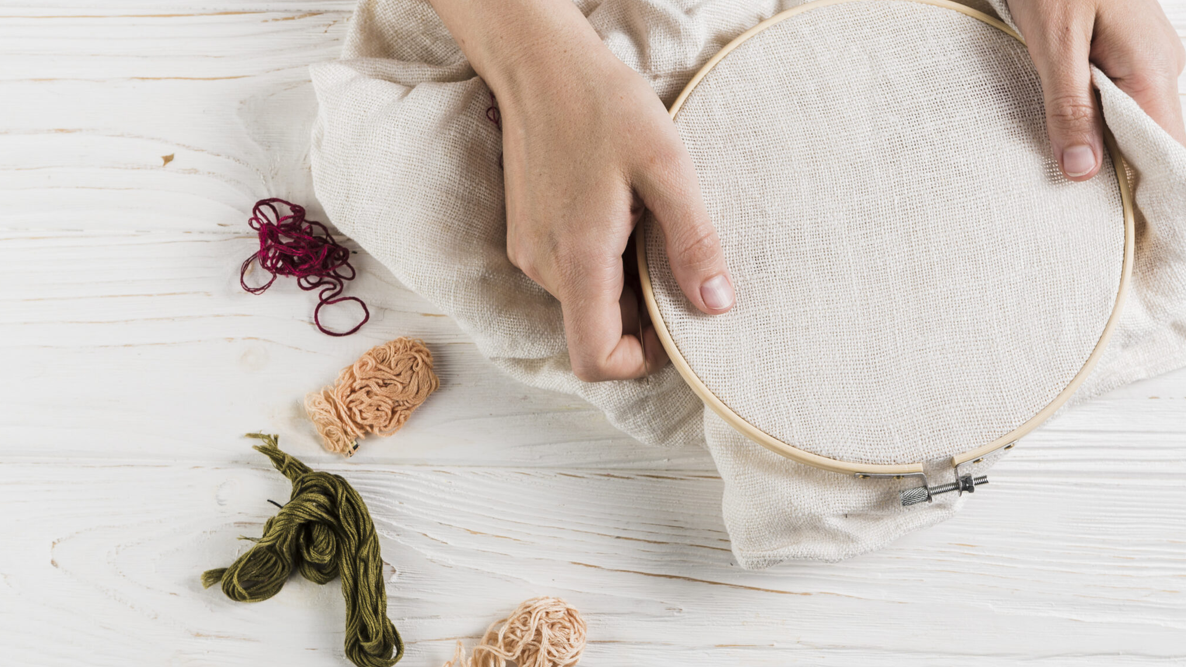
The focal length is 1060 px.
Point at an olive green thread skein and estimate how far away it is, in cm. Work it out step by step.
Location: (318, 556)
Edges: (249, 434), (393, 664)
Apparent size = sqrt((393 - 249)^2 + (664 - 434)^2) = 271 px
Real size: about 11.7 cm
Distance = focal length * real size / apparent size = 1060 * 11.7 / 271 = 45.8 cm
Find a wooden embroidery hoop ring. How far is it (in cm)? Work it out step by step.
Location: (855, 465)
Edges: (810, 461), (990, 17)
Apparent size = sqrt((990 - 810)^2 + (461 - 17)^2) = 479 px
Real size: about 17.6 cm
Distance = focal length * real size / apparent size = 1060 * 17.6 / 479 = 38.9 cm
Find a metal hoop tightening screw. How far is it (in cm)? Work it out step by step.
Location: (939, 490)
Edges: (903, 499), (988, 478)
Apparent size = sqrt((988 - 903)^2 + (499 - 478)^2) = 88 px
Real size: about 3.2 cm
Distance = focal length * real size / apparent size = 1060 * 3.2 / 88 = 38.5 cm
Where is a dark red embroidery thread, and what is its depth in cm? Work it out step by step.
Location: (300, 257)
Edges: (254, 205), (366, 323)
Apparent size = sqrt((366 - 254)^2 + (323 - 205)^2) = 163 px
Real size: about 7.3 cm
Distance = focal length * real size / apparent size = 1060 * 7.3 / 163 = 47.5 cm
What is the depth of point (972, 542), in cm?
46.7
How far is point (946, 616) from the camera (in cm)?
46.5
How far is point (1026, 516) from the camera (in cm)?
46.8
